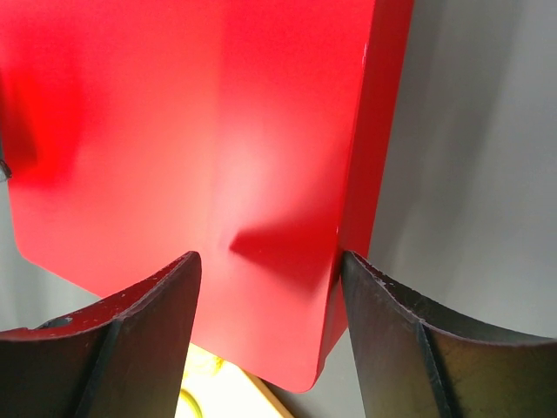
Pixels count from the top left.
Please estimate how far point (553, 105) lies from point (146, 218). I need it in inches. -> 7.6 in
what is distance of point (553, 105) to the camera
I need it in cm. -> 13.9 cm
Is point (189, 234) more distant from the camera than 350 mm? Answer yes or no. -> no
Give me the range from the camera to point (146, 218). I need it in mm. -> 178 mm
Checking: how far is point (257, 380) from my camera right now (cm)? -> 25.3 cm
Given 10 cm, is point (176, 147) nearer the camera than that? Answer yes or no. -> no
